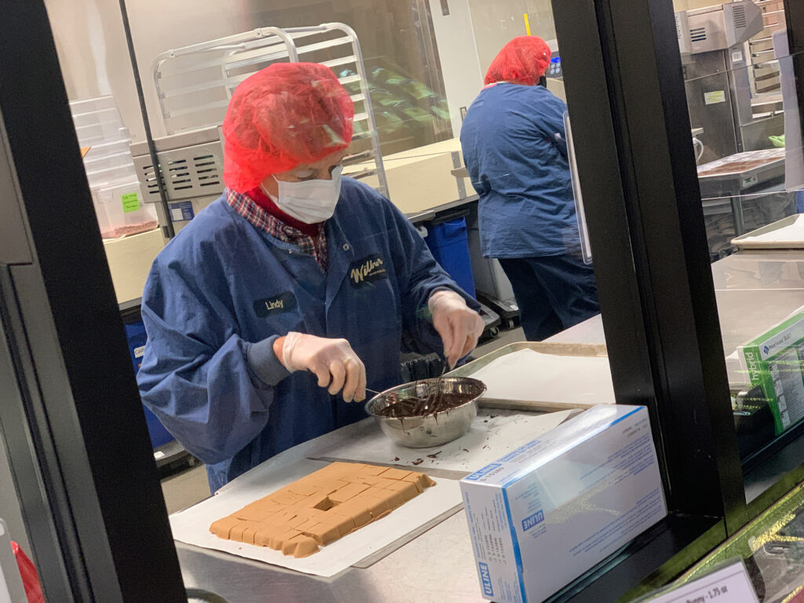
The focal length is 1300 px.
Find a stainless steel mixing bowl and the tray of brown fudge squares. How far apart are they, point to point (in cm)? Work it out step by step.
Stainless steel mixing bowl: pixel (432, 422), depth ≈ 258.4 cm
Tray of brown fudge squares: pixel (322, 507), depth ≈ 238.1 cm
Difference across the image ≈ 24.8 cm
Depth difference = 258.4 − 238.1 = 20.3 cm
Straight-line distance = √(difference across the image² + depth difference²) = √(24.8² + 20.3²) = 32.0 cm
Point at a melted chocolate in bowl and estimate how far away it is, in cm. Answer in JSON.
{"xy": [425, 404], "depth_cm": 270.2}
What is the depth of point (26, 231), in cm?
166.6
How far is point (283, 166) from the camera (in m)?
2.527
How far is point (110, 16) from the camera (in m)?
2.046
